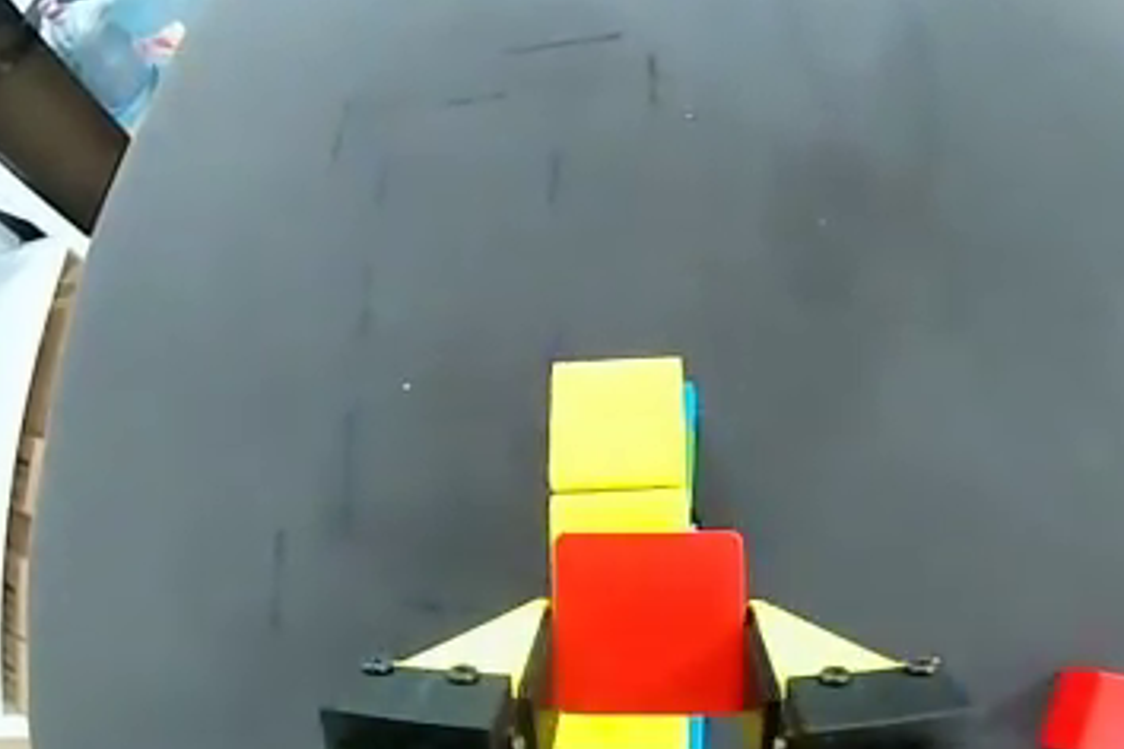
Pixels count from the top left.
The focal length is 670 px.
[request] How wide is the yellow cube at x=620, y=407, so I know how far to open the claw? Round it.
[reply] 3 centimeters
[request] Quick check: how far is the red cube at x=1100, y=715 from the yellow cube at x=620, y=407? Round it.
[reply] 19 centimeters
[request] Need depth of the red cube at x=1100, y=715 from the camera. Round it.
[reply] 16 centimeters
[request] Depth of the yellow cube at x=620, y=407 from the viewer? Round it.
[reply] 15 centimeters
